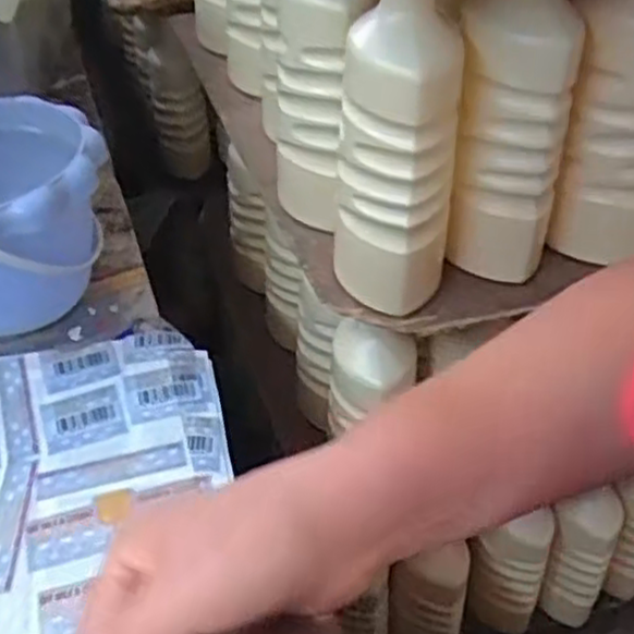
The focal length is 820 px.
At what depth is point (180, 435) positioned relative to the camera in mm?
478

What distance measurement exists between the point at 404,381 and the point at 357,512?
0.372 metres

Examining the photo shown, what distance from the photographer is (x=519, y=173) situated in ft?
1.706

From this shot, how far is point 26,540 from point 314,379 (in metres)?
0.413

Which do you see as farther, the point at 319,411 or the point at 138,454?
the point at 319,411

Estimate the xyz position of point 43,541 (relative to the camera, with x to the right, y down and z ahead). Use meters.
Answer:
(-0.146, 0.120, 0.426)

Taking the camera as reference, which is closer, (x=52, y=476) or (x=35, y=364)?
(x=52, y=476)

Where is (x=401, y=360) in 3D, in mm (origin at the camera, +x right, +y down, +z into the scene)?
(66, 34, 645)

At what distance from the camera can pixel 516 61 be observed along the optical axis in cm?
47.1

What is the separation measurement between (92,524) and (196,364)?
13.4 centimetres

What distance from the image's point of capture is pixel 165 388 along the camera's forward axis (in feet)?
1.667

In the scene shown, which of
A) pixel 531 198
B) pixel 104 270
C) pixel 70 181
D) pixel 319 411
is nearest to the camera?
pixel 70 181

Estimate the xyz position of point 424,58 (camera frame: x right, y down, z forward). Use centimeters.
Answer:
(5.7, -13.7, 43.8)

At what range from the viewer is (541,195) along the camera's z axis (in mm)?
529

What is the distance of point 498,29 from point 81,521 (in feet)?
1.183

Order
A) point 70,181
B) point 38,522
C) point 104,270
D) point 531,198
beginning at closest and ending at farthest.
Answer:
point 38,522 < point 70,181 < point 531,198 < point 104,270

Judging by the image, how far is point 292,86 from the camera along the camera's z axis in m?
0.572

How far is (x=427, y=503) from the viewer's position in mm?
309

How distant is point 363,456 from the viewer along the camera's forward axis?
290mm

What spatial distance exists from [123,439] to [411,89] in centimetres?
25.7

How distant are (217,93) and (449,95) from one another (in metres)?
0.398

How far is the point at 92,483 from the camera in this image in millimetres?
453
